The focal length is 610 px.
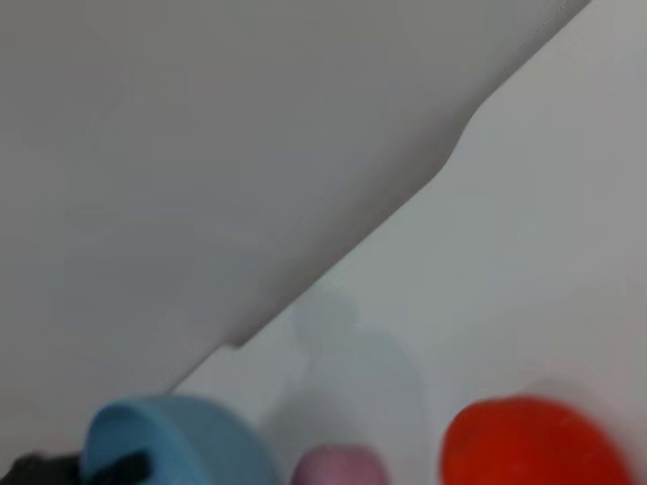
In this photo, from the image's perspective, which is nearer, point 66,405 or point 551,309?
point 551,309

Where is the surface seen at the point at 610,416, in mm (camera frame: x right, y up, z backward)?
(126, -78, -278)

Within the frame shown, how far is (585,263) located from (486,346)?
0.074 m

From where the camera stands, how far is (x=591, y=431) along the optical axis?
25.5 cm

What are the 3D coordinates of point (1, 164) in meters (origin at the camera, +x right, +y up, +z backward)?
(-0.229, 0.056, -0.431)

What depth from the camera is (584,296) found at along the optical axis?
307 mm

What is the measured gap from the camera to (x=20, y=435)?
2.702 feet

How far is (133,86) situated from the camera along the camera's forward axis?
0.389 metres

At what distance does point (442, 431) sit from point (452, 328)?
0.062 meters

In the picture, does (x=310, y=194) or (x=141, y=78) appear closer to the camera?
(x=141, y=78)

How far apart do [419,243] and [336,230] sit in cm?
12.1

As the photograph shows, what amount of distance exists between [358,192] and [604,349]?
0.254m

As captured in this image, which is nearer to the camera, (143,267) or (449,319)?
(449,319)

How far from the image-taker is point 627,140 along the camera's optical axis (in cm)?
31.3

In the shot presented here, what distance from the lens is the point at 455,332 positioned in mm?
376

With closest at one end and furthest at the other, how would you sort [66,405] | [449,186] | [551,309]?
[551,309] < [449,186] < [66,405]

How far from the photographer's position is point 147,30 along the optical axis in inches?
14.18

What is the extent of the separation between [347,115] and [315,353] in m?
0.197

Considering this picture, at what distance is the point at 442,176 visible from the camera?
0.436 metres

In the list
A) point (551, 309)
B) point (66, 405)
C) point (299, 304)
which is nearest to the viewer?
point (551, 309)

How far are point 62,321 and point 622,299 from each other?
52.6 cm

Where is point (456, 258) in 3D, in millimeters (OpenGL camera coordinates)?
(82, -9, -396)

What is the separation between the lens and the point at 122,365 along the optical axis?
70.1 cm
